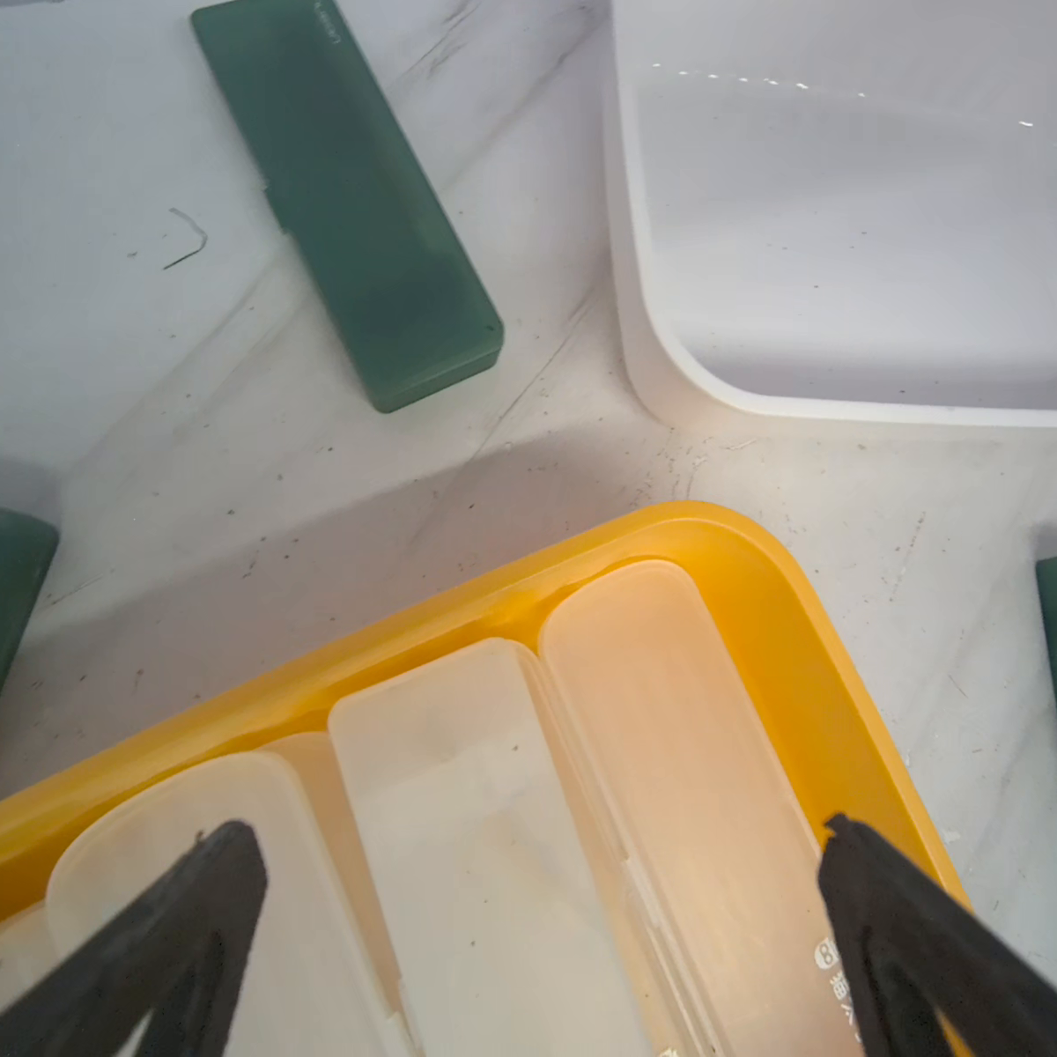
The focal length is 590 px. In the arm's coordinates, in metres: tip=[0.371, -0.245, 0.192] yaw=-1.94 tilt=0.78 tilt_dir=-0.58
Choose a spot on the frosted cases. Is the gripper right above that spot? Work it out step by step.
Frosted cases: pixel (454, 824)
Going straight down, the gripper lands at: (490, 778)
Error right in the picture ≈ -0.012 m
Error up in the picture ≈ -0.013 m
Picture right, in the arm's axes = (cos(yaw), sin(yaw)) = (cos(-1.94), sin(-1.94)) = (-0.361, -0.933)
Picture up, in the arm's axes = (-sin(yaw), cos(yaw)) = (0.933, -0.361)
Move = error right × picture right + error up × picture up = -0.012 × (-0.361, -0.933) + (-0.013) × (0.933, -0.361) = (-0.008, 0.016) m
Goal = tip + move = (0.371, -0.245) + (-0.008, 0.016) = (0.363, -0.229) m
Distance to move = √((-0.008)² + 0.016²) = 0.018 m
Lined up (within 0.02 m)? 0.018 < 0.02, so yes
